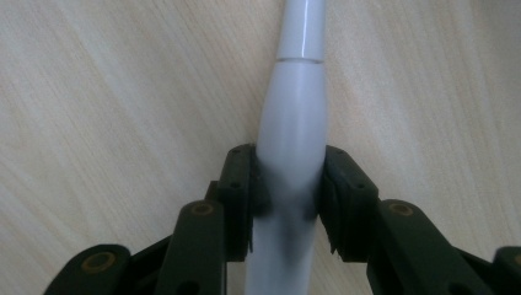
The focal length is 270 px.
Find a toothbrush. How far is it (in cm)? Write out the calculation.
Position in the image: (294, 119)
Endpoints: (257, 145), (325, 150)
Apparent size = √((325 - 257)² + (150 - 145)²) = 68 px
Actual size ≈ 2.1 cm
Depth = focal length × actual size / apparent size = 270 × 2.1 / 68 = 8.3 cm
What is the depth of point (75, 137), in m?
0.108
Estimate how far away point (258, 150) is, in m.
0.086
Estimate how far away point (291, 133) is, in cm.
7.8
